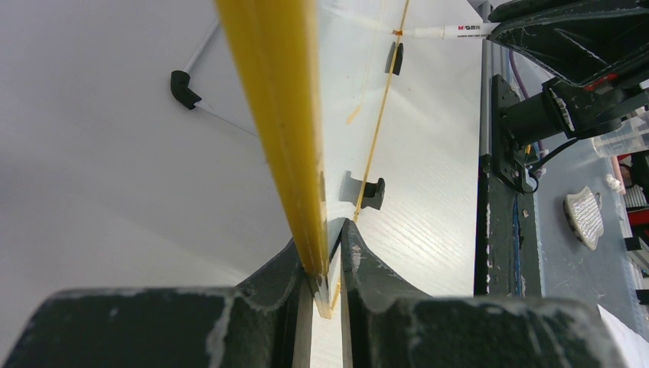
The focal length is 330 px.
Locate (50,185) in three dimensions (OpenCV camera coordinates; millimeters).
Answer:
(-136, 0, 159)

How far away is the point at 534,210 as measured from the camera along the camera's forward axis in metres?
0.48

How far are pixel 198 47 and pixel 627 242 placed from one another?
0.89m

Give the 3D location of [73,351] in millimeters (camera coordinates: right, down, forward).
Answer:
(-24, 15, 30)

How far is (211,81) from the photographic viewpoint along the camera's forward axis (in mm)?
228

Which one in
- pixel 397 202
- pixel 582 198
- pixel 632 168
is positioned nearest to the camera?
pixel 397 202

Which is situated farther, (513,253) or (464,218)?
(513,253)

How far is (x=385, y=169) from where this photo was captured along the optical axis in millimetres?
308

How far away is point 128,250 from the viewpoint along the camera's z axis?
0.558ft

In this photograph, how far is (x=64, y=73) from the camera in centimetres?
17.6

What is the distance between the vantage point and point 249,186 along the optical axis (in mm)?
221

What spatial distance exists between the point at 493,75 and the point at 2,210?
59.1 centimetres

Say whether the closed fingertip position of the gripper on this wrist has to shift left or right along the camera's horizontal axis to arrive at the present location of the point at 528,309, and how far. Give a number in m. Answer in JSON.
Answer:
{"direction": "right", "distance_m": 0.022}

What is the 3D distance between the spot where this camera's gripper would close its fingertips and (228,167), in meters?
0.10

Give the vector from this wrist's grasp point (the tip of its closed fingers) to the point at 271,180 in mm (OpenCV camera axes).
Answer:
(-39, -22, 83)

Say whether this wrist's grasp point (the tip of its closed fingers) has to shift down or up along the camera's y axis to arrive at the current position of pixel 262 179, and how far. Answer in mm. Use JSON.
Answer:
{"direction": "up", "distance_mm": 23}

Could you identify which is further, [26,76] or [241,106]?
[241,106]

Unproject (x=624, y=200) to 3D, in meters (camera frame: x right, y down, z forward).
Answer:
(0.721, 0.038, 0.802)

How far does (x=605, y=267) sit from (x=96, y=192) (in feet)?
2.48

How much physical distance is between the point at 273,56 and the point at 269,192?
19.2 cm

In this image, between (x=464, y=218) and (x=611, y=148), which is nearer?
(x=464, y=218)

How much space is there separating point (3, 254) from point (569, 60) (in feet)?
1.14

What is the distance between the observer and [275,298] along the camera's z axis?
2.64 inches

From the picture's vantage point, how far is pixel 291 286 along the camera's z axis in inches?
3.01

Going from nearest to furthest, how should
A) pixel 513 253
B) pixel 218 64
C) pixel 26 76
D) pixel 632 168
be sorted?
pixel 26 76
pixel 218 64
pixel 513 253
pixel 632 168

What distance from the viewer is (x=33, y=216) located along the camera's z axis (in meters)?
0.15

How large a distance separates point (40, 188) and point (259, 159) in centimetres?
11.8
